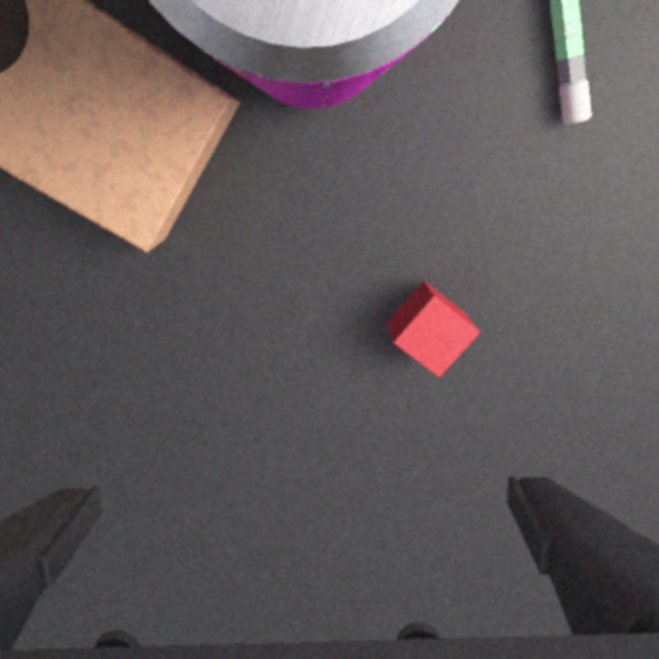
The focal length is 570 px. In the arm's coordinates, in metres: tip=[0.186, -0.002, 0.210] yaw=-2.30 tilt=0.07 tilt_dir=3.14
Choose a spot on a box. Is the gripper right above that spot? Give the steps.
Box: at (88, 119)
Where the gripper would land: (310, 315)
Error right in the image ≈ -0.065 m
Error up in the image ≈ 0.074 m
Image right, in the arm's axes = (cos(yaw), sin(yaw)) = (cos(-2.30), sin(-2.30)) = (-0.666, -0.746)
Image up, in the arm's axes = (-sin(yaw), cos(yaw)) = (0.746, -0.666)
Move = error right × image right + error up × image up = -0.065 × (-0.666, -0.746) + 0.074 × (0.746, -0.666) = (0.098, -0.001) m
Goal = tip + move = (0.186, -0.002) + (0.098, -0.001) = (0.284, -0.003) m
Length of the move = √(0.098² + (-0.001)²) = 0.098 m
Lined up (within 0.02 m)? 0.098 ≥ 0.02, so no
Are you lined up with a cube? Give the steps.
Cube: at (431, 328)
Where the gripper would land: (310, 315)
Error right in the image ≈ 0.045 m
Error up in the image ≈ 0.001 m
Image right, in the arm's axes = (cos(yaw), sin(yaw)) = (cos(-2.30), sin(-2.30)) = (-0.666, -0.746)
Image up, in the arm's axes = (-sin(yaw), cos(yaw)) = (0.746, -0.666)
Move = error right × image right + error up × image up = 0.045 × (-0.666, -0.746) + 0.001 × (0.746, -0.666) = (-0.029, -0.034) m
Goal = tip + move = (0.186, -0.002) + (-0.029, -0.034) = (0.157, -0.036) m
Length of the move = √((-0.029)² + (-0.034)²) = 0.045 m
Lined up (within 0.02 m)? 0.045 ≥ 0.02, so no
